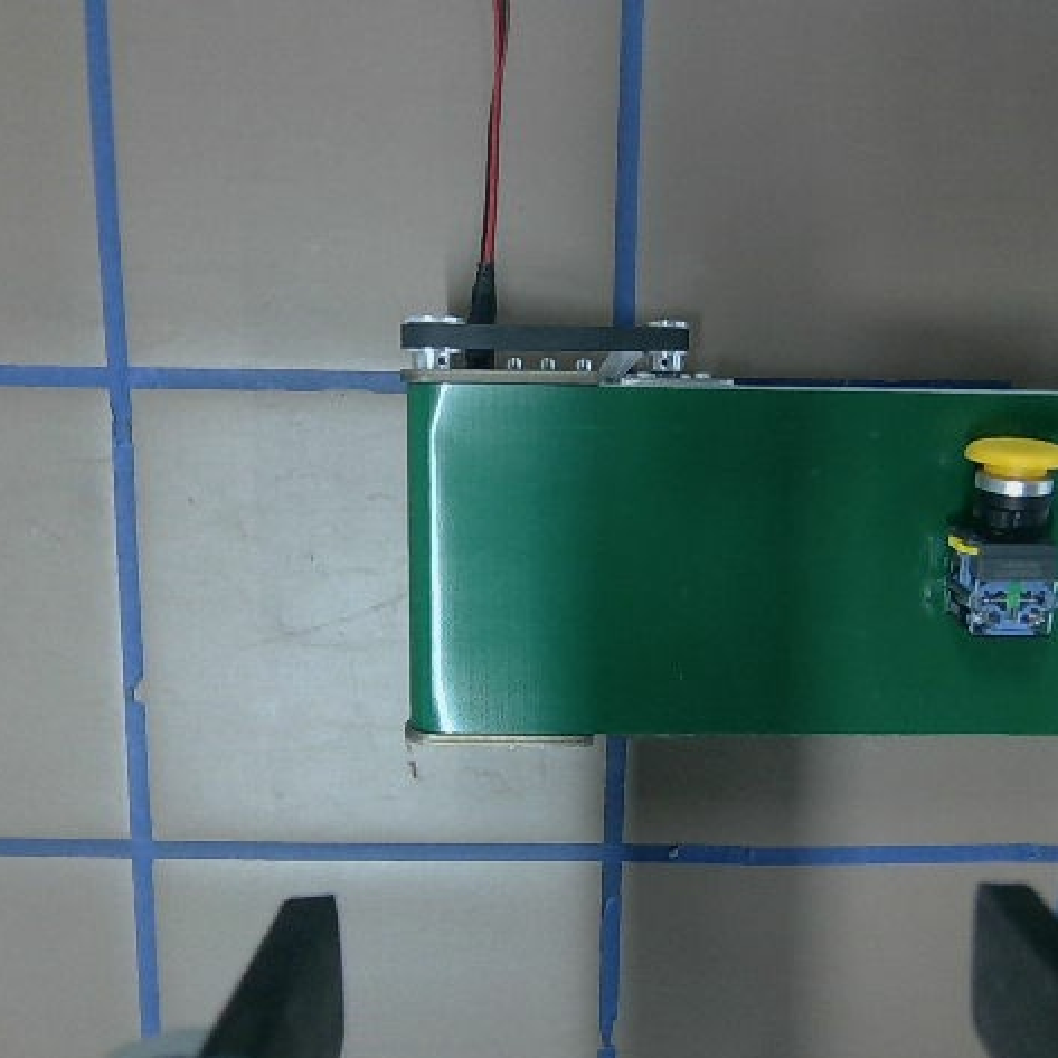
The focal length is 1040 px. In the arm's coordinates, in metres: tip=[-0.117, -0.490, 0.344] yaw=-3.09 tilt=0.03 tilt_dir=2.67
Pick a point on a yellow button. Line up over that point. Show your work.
Yellow button: pixel (1005, 457)
Going straight down, the gripper lands at: (583, 592)
Error right in the image ≈ 0.172 m
Error up in the image ≈ 0.054 m
Image right, in the arm's axes = (cos(yaw), sin(yaw)) = (cos(-3.09), sin(-3.09)) = (-0.999, -0.052)
Image up, in the arm's axes = (-sin(yaw), cos(yaw)) = (0.052, -0.999)
Move = error right * image right + error up * image up = 0.172 * (-0.999, -0.052) + 0.054 * (0.052, -0.999) = (-0.169, -0.063) m
Target = tip + move = (-0.117, -0.490) + (-0.169, -0.063) = (-0.286, -0.553) m
Length of the move = sqrt((-0.169)^2 + (-0.063)^2) = 0.180 m
Lined up to begin with (within 0.02 m)? 0.180 >= 0.02, so no
